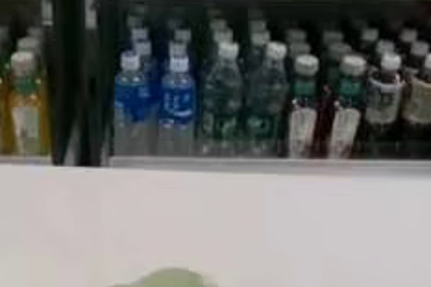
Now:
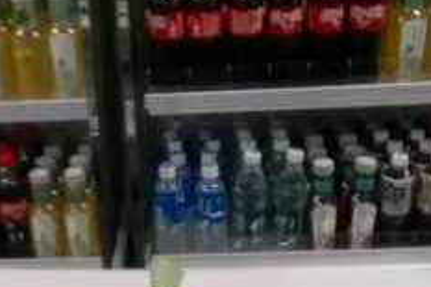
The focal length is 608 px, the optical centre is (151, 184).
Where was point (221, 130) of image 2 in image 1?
[192, 18]
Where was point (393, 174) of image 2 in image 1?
[381, 78]
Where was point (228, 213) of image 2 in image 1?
[196, 113]
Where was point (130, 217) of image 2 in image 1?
[86, 113]
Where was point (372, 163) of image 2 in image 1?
[360, 64]
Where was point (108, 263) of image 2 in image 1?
[59, 162]
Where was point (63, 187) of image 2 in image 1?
[10, 76]
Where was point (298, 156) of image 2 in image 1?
[280, 51]
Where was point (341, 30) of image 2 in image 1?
out of view
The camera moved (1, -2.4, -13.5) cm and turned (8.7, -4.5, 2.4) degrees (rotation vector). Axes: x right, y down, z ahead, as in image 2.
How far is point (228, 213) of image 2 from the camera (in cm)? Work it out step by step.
In image 1: (196, 113)
Lens distortion: small
With the camera's turn undone = (196, 113) rotated by (-8.7, 4.5, -2.4) degrees = (243, 203)
Disparity in x = 243 - 228 = 15 px
Pixels from centre = 243 - 151 = 92 px
Depth = (focal length · move right - pixels from centre · move ahead) / disparity = (608 · 1 - 92 · (-13.5)) / 15 = (608 - (-1242)) / 15 = 1850 / 15 = 123.3 cm
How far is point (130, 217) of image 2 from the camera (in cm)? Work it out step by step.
In image 1: (86, 113)
Lens distortion: small
With the camera's turn undone = (86, 113) rotated by (-8.7, 4.5, -2.4) degrees = (133, 208)
Disparity in y = 208 - 217 = -9 px, too small to triangulate
Estimated depth ≈ 116.0 cm
